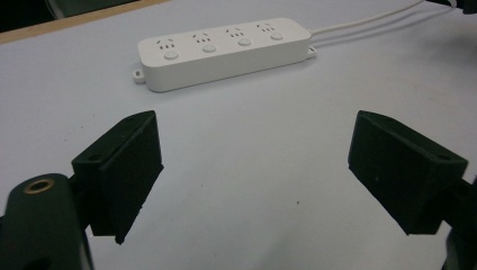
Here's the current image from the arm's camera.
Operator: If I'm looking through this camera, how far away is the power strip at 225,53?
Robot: About 26.3 centimetres.
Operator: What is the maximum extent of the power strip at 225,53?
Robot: About 19.6 centimetres.
